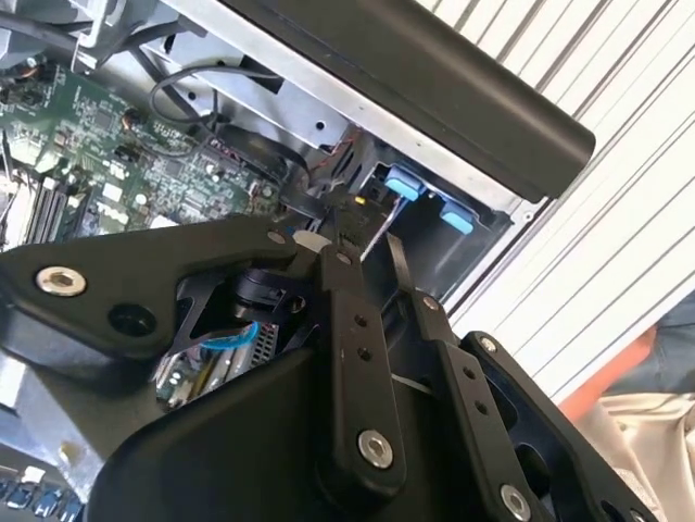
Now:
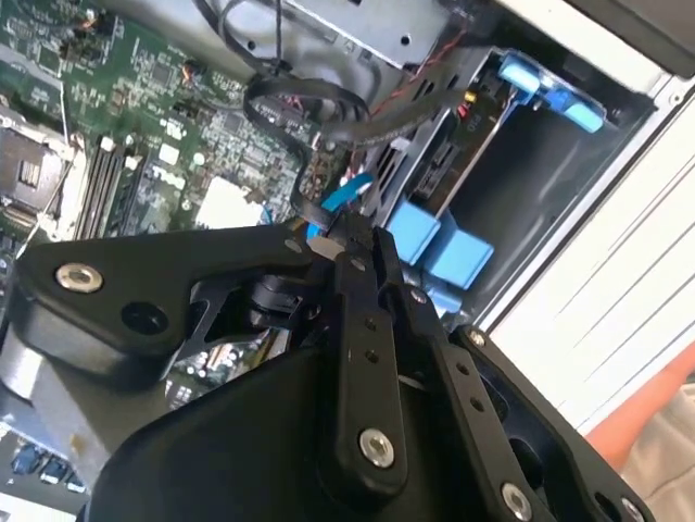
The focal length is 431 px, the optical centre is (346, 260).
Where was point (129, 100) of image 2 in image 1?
[72, 141]
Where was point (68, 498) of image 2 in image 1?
[8, 516]
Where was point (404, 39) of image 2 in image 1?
[319, 124]
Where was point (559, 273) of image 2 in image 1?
[482, 307]
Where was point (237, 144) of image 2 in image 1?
[178, 186]
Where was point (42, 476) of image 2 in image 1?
out of view
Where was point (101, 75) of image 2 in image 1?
[43, 117]
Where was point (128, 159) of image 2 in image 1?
[70, 198]
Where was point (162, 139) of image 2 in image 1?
[105, 178]
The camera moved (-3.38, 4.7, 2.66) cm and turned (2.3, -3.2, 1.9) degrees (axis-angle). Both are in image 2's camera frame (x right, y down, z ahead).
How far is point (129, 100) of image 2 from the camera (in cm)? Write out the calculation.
Same point in image 1: (72, 141)
Lens distortion: small
With the camera's turn undone = (72, 141) rotated by (-2.3, 3.2, -1.9) degrees = (104, 171)
Disparity in y = 171 - 100 = 71 px
Pixels from centre = 171 - 260 = -89 px
Depth = (focal length · move down - pixels from centre · move ahead) / disparity = (431 · 4.7 - (-89) · 2.66) / 71 = (2025.7 - (-236.74)) / 71 = 2262.44 / 71 = 31.9 cm
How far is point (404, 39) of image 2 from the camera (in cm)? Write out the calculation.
Same point in image 1: (319, 124)
Lens distortion: small
With the camera's turn undone = (319, 124) rotated by (-2.3, 3.2, -1.9) degrees = (339, 144)
Disparity in y = 144 - 39 = 105 px
Pixels from centre = 144 - 260 = -116 px
Depth = (focal length · move down - pixels from centre · move ahead) / disparity = (431 · 4.7 - (-116) · 2.66) / 105 = (2025.7 - (-308.56)) / 105 = 2334.26 / 105 = 22.2 cm
